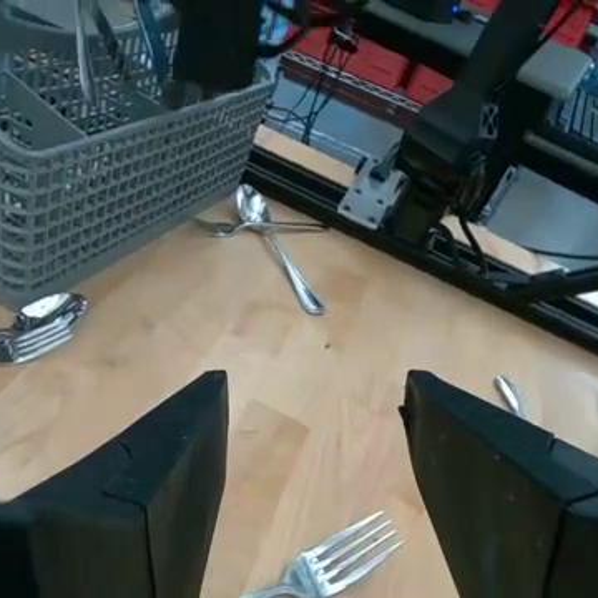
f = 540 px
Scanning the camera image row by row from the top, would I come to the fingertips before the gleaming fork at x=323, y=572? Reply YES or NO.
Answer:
YES.
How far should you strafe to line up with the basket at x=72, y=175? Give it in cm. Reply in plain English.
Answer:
To be in line with the basket at x=72, y=175, the fingertips should slide 13.9 cm left.
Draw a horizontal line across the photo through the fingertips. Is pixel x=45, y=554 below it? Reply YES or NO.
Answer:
YES.
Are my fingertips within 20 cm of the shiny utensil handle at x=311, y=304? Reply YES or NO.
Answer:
NO
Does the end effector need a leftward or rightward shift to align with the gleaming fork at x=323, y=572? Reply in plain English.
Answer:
Horizontally, the gleaming fork at x=323, y=572 is offset from the gripper to the right.
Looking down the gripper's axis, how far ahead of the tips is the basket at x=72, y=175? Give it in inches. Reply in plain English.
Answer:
The fingertips would come level with the basket at x=72, y=175 after a forward move of 10.1 in.
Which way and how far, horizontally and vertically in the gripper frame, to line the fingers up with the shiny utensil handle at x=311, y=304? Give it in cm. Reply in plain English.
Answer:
To line the gripper up with the shiny utensil handle at x=311, y=304 in its own frame, it should move 2.7 cm right and 11.6 cm down.
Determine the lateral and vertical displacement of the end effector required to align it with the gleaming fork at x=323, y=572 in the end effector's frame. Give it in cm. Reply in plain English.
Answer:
The sideways and vertical offset from the gripper's axis to the gleaming fork at x=323, y=572 is 2.0 cm right and 19.6 cm down.
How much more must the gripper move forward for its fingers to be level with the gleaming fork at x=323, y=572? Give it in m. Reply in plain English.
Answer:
Counting only the direction the gripper points, the gleaming fork at x=323, y=572 is ahead of the jaw tips by 0.142 m.
